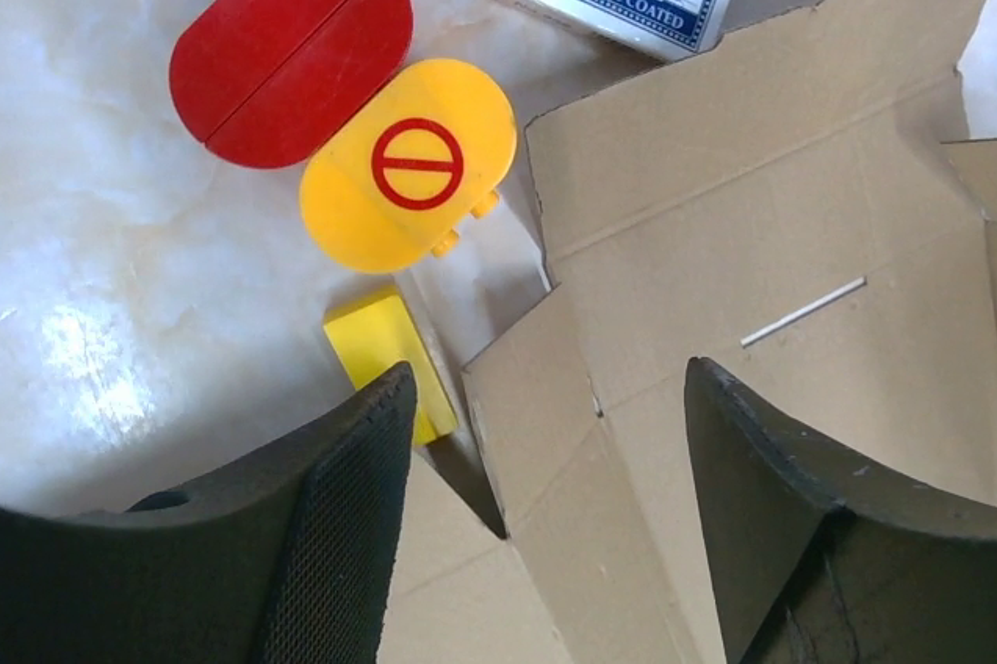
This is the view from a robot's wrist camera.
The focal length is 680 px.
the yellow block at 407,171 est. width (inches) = 1.5
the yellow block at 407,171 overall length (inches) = 2.5
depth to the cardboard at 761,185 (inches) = 9.7
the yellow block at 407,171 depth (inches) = 7.0
